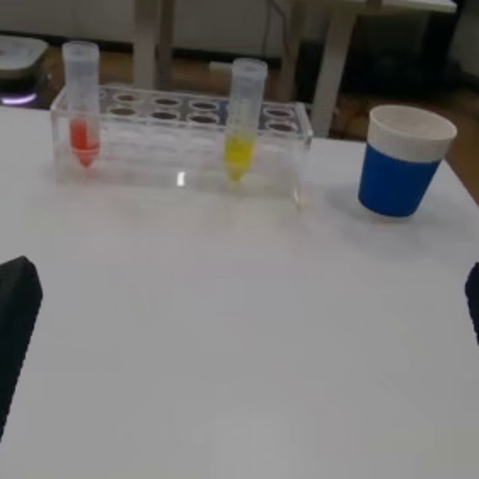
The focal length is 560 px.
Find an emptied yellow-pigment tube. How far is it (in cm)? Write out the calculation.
Position in the image: (248, 69)
Edge pixels: (238, 182), (250, 60)
Size in the image = sqrt((250 - 238)^2 + (182 - 60)^2) = 123 px
Physical size ≈ 11.1 cm
Depth = focal length * physical size / size in the image = 560 * 11.1 / 123 = 50.5 cm
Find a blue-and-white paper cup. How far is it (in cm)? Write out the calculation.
Position in the image: (408, 162)
Edge pixels: (399, 215), (415, 107)
Size in the image = sqrt((415 - 399)^2 + (215 - 107)^2) = 109 px
Physical size ≈ 10.6 cm
Depth = focal length * physical size / size in the image = 560 * 10.6 / 109 = 54.5 cm
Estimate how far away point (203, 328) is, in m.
0.402
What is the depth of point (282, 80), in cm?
273.1
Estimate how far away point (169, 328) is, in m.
0.399
